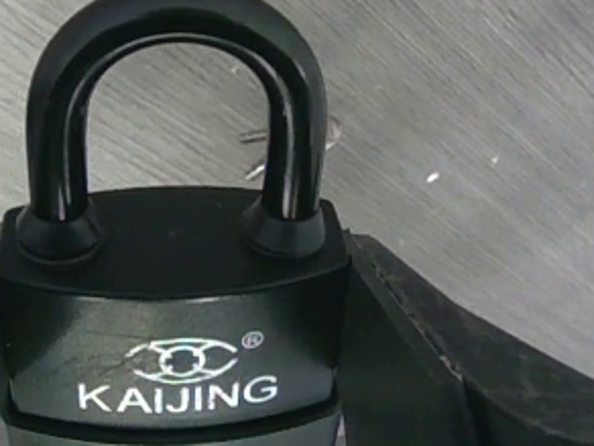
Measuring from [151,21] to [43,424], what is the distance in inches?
2.48

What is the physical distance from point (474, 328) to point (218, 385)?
0.042 m

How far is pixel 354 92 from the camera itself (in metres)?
0.348

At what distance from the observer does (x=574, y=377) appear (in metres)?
0.090

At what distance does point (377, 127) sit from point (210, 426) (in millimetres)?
245

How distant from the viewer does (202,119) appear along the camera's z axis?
0.331 metres

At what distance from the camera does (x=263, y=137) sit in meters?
0.345

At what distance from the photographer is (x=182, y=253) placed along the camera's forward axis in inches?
5.06

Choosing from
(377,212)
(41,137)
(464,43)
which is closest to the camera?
(41,137)

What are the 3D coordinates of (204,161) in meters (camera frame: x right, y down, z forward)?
(-0.037, -0.024, 0.346)

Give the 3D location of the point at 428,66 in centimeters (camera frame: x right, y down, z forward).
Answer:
(5.1, -6.2, 35.0)

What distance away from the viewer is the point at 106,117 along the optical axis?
31.7 centimetres

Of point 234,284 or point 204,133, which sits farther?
point 204,133

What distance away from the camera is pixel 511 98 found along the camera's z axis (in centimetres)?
37.7

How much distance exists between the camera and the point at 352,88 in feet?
1.132

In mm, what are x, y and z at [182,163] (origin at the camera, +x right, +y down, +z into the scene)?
(-46, -23, 343)

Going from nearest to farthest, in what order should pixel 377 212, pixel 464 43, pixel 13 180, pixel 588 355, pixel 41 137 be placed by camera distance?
pixel 41 137 < pixel 13 180 < pixel 464 43 < pixel 377 212 < pixel 588 355

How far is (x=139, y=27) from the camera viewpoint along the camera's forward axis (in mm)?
108

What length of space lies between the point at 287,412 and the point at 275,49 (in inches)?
2.26

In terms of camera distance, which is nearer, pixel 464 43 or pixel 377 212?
pixel 464 43

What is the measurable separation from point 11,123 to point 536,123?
223mm

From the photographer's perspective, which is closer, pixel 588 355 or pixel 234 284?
pixel 234 284

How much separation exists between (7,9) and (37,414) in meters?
0.184
